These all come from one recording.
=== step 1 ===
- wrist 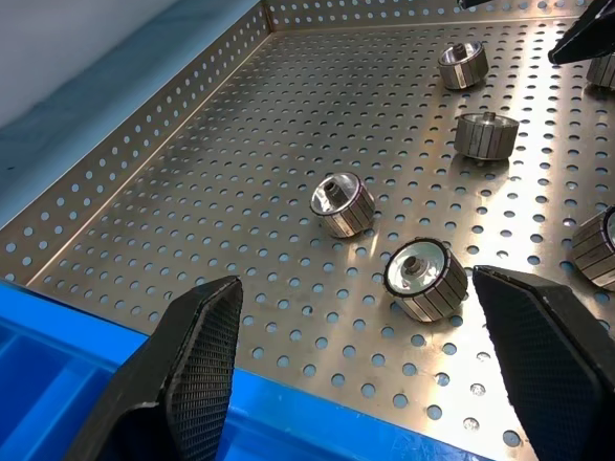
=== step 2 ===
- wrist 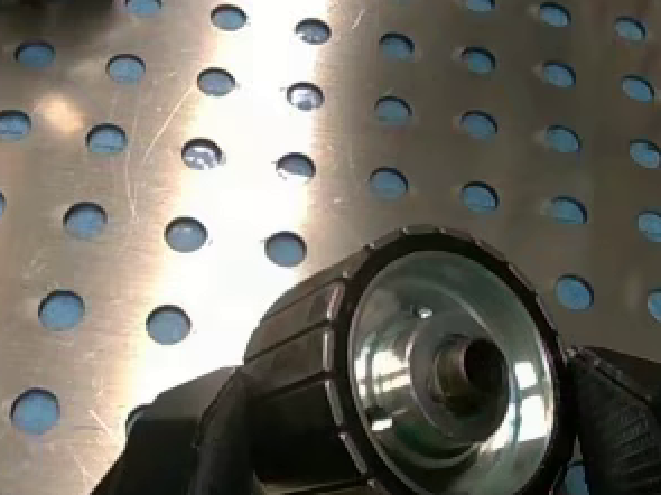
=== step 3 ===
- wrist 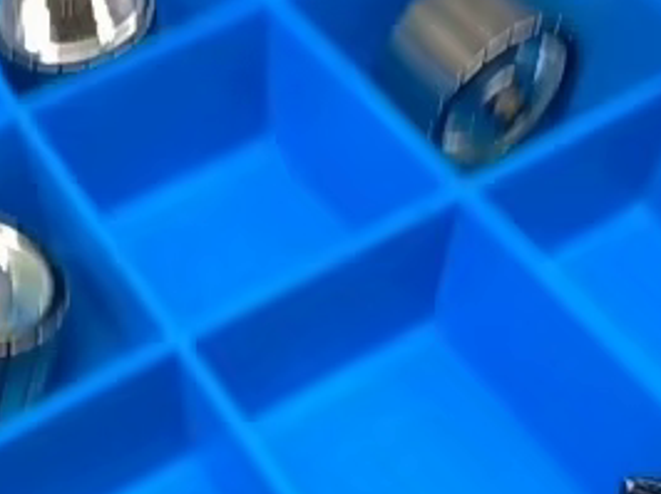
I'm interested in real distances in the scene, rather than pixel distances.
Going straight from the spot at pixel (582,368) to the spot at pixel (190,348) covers 0.06 meters.
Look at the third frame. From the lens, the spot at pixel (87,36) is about 0.19 meters away.
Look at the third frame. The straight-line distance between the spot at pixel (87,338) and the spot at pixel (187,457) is 0.03 meters.
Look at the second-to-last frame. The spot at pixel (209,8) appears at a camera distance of 0.16 meters.
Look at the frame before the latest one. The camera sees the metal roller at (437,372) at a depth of 0.10 meters.
